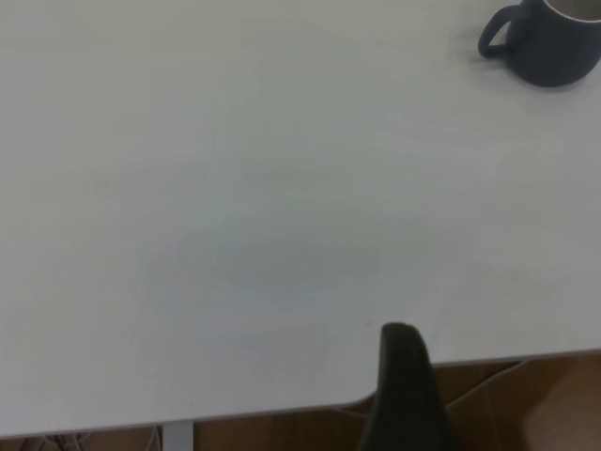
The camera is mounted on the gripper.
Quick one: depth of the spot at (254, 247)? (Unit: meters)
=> 0.495 meters.
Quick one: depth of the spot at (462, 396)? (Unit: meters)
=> 1.302 meters.
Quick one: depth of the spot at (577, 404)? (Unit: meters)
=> 1.296 meters.
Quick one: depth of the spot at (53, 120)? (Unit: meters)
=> 0.548 meters.
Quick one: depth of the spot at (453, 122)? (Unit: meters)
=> 0.555 meters.
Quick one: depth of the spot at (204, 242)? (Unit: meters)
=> 0.496 meters.
